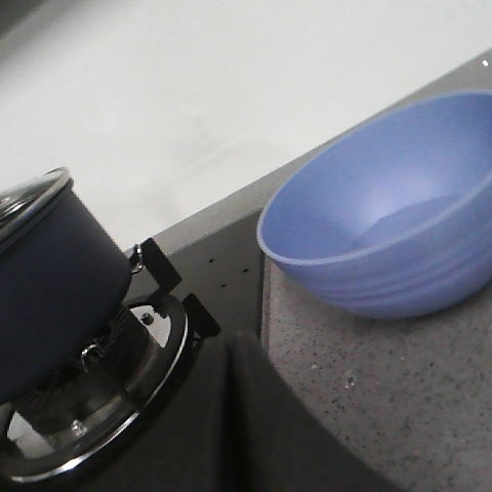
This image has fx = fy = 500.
Question: Is the pot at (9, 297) found on the right side of the jaws from the camera's view?
A: No
B: Yes
Answer: A: No

Question: Is the light-blue bowl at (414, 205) found on the right side of the jaws from the camera's view?
A: Yes
B: No
Answer: A: Yes

Question: How far is it, along the gripper's heading, from the fingertips to the pot?
A: 3 inches
B: 4 inches
C: 6 inches
D: 2 inches
Answer: C: 6 inches

